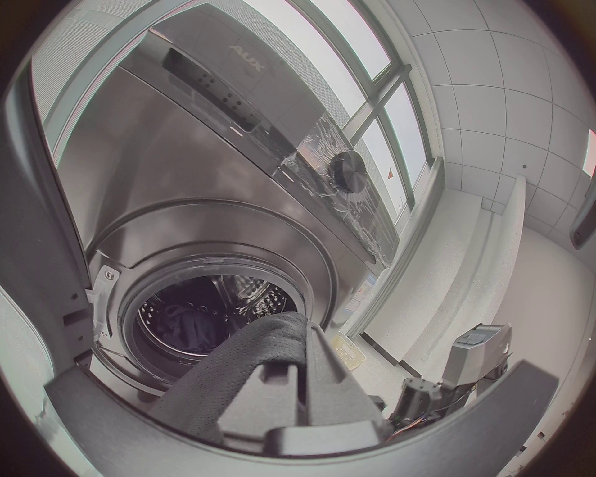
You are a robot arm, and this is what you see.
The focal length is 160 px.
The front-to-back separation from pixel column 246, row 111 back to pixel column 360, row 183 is 9 cm.
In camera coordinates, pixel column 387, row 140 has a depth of 128 cm.
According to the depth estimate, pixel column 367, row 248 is 30 cm from the camera.
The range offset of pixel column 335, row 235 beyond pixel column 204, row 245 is 8 cm.
